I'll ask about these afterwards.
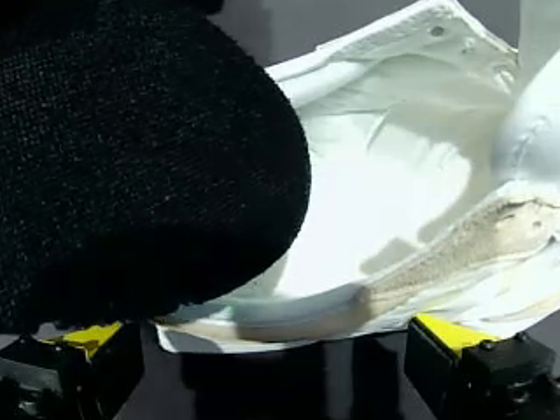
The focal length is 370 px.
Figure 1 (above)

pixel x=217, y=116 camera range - 7.6 cm
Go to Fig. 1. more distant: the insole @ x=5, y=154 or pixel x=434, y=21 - pixel x=434, y=21
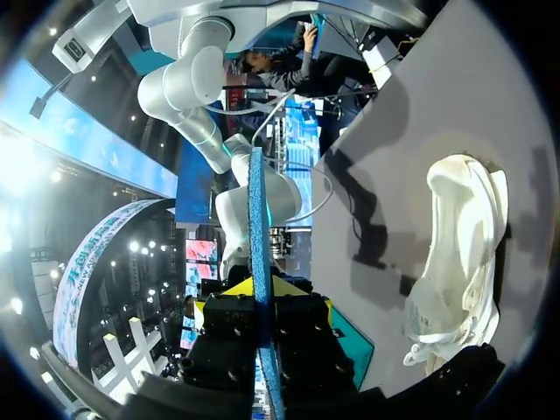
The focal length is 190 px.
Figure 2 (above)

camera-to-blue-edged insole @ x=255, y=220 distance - 8.7 cm
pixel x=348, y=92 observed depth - 126.3 cm
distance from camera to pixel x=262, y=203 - 9.0 cm
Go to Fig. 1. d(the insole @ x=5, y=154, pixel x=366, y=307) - 8.6 cm
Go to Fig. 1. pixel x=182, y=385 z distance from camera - 16.3 cm
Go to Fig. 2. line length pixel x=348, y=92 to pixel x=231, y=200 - 152.2 cm
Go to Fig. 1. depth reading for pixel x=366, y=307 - 9.2 cm
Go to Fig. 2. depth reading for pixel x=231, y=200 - 34.7 cm
